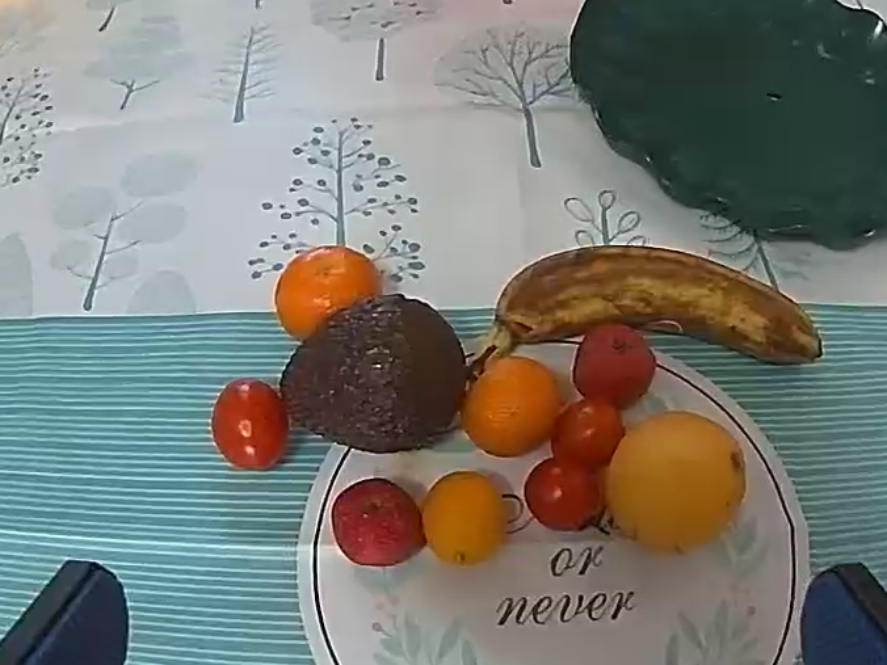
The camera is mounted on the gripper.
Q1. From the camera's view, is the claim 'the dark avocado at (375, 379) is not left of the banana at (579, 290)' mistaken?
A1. yes

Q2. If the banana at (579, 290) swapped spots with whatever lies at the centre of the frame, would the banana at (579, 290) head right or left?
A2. left

